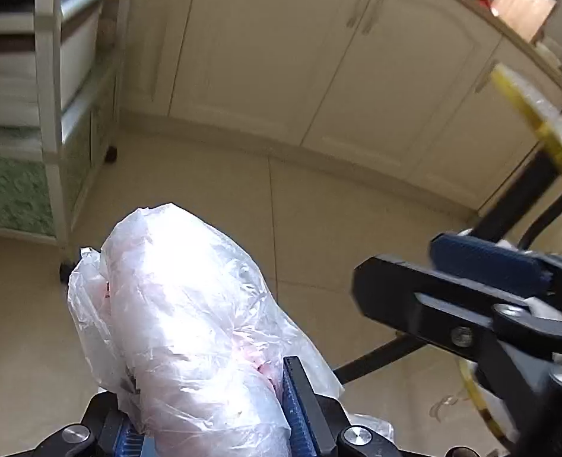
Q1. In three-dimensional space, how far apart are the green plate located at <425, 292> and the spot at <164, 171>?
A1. This image doesn't seem to have a green plate in it.

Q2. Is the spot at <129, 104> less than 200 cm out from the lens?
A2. yes

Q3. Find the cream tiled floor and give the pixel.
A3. <329, 223>

